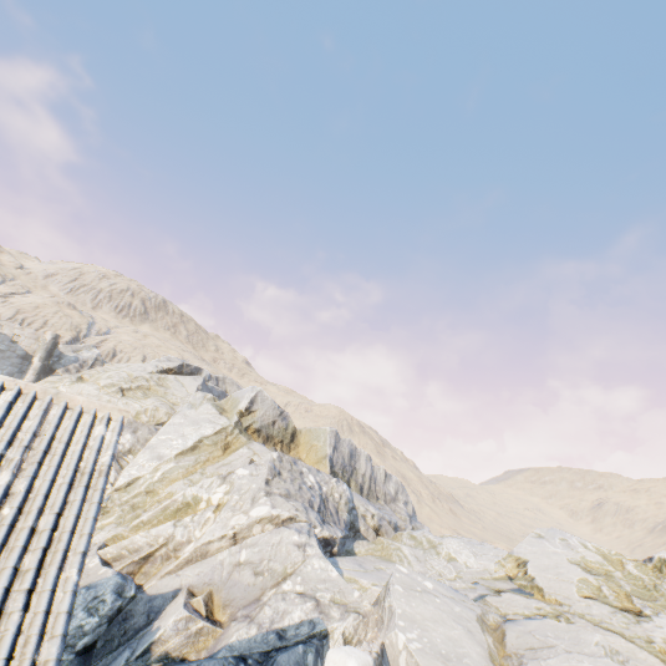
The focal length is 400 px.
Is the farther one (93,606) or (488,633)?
(93,606)

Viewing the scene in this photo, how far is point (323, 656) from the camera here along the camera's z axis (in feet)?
32.1

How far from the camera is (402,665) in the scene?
8626 millimetres

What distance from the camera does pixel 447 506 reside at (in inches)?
2654

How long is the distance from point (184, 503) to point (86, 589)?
5039 millimetres

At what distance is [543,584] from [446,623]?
643cm

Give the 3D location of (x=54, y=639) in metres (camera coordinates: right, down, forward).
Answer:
(-2.55, 2.83, 3.63)

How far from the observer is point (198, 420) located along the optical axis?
27.1 meters

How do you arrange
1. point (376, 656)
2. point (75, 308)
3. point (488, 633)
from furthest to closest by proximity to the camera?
point (75, 308) > point (488, 633) > point (376, 656)

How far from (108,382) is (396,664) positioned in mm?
30794

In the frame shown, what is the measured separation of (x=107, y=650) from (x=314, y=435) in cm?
1849

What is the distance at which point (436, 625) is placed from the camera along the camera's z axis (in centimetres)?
942

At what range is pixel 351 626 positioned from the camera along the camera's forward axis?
1031 centimetres

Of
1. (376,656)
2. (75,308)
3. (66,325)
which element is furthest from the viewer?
(75,308)

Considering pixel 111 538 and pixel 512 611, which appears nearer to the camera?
pixel 512 611

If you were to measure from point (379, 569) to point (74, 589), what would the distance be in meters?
15.3

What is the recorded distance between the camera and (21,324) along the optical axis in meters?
63.5

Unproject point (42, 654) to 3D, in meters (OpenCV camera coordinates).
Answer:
(-2.58, 2.89, 3.54)

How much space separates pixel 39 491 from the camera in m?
4.56

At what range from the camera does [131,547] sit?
1589cm

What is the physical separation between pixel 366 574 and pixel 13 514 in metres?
14.2

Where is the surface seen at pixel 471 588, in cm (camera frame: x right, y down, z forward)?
(514, 952, 1422)

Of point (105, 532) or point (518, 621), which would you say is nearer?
point (518, 621)
